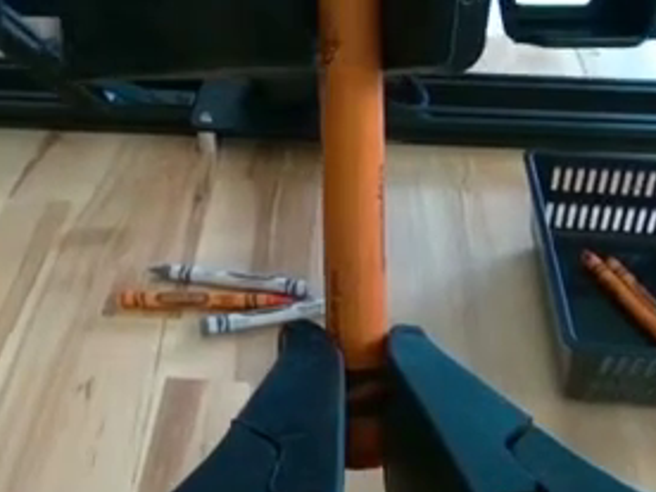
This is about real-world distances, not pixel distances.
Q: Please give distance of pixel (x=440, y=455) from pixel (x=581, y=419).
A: 330 millimetres
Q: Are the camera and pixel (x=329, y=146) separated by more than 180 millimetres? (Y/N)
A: N
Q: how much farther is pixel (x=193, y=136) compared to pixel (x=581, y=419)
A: 179 millimetres
